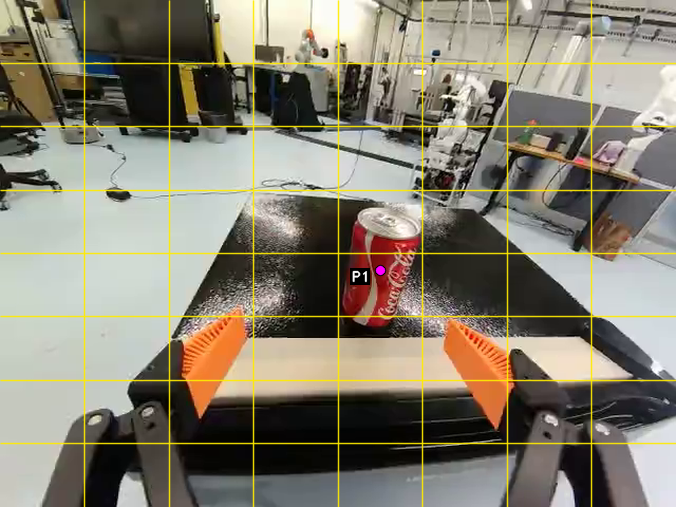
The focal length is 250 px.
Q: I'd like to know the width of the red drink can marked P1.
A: The red drink can marked P1: about 5.0cm.
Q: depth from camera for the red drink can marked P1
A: I'd say 21.1cm.
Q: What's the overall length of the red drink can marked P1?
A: Roughly 11.2cm at its longest.
